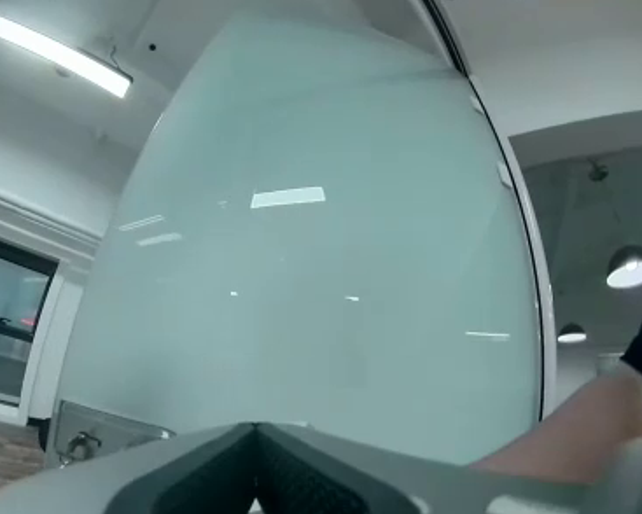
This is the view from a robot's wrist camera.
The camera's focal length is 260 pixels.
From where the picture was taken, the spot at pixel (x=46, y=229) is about 1.72 m away.
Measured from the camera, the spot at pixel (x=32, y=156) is 1.66 m away.
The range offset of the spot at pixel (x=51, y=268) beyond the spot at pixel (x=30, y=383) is 0.56 m.
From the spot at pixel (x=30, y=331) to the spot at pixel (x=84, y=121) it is 2.42 m.
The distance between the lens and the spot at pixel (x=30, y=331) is 1.58 m.
